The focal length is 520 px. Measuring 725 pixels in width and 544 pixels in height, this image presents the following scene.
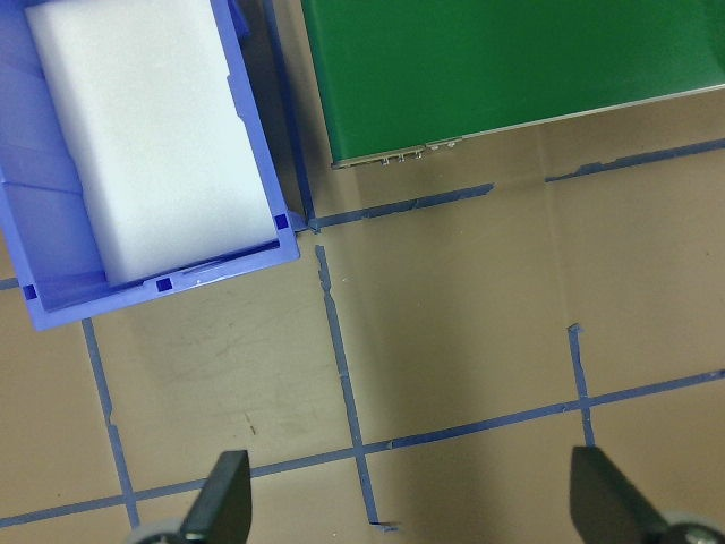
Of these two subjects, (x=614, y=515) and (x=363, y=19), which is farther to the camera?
(x=363, y=19)

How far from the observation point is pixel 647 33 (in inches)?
17.57

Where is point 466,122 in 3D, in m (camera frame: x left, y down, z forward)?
(-0.085, -0.128, 0.447)

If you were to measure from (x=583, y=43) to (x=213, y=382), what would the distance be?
1.532ft

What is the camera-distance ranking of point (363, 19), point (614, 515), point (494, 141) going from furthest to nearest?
point (494, 141) > point (363, 19) > point (614, 515)

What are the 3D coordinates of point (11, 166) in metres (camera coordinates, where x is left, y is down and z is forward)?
(0.265, -0.080, 0.389)

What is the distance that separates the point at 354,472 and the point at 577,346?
265 mm

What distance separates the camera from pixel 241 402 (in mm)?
536

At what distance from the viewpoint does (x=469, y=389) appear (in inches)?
21.32

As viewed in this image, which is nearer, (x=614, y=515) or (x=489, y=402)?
(x=614, y=515)

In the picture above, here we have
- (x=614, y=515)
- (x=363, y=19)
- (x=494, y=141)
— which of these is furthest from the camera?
(x=494, y=141)

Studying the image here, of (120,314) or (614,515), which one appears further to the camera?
(120,314)

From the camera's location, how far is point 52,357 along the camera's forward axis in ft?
1.728

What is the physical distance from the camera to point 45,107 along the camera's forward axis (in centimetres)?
46.0

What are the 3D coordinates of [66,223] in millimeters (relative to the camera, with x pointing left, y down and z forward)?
(254, -41, 442)

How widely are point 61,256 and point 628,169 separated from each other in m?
0.527

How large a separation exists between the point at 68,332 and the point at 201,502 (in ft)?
1.596

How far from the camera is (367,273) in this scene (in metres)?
0.528

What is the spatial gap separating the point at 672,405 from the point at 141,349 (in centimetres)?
55.2

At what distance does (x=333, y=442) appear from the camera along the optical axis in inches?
21.36

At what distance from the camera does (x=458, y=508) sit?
552 mm

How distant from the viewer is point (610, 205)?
52.9 centimetres

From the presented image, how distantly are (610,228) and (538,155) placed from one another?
0.104 metres
